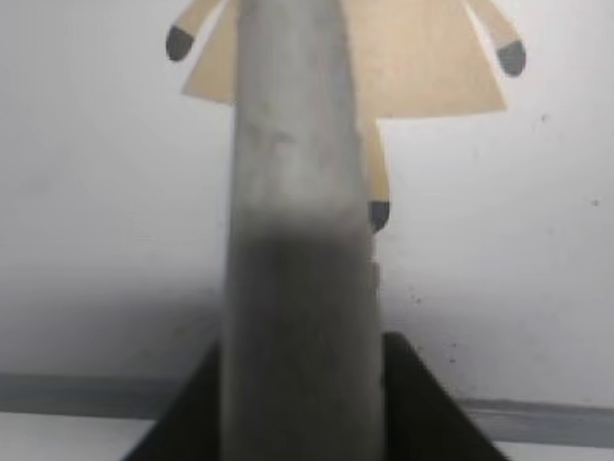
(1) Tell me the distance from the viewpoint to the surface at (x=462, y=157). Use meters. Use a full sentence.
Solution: From where the picture was taken, the surface at (x=462, y=157) is about 0.153 meters away.
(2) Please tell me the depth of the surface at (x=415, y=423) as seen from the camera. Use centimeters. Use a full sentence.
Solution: The z-distance from the camera to the surface at (x=415, y=423) is 9.3 centimeters.
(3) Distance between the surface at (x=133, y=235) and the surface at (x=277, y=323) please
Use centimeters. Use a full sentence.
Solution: A string stretched from the surface at (x=133, y=235) to the surface at (x=277, y=323) would measure 7.0 centimeters.
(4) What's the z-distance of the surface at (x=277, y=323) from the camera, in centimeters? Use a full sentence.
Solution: In this image, the depth of the surface at (x=277, y=323) is roughly 9.9 centimeters.
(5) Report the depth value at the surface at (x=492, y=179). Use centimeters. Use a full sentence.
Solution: The range from the camera to the surface at (x=492, y=179) is 15.3 centimeters.
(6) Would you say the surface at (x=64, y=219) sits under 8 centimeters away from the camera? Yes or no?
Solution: No.
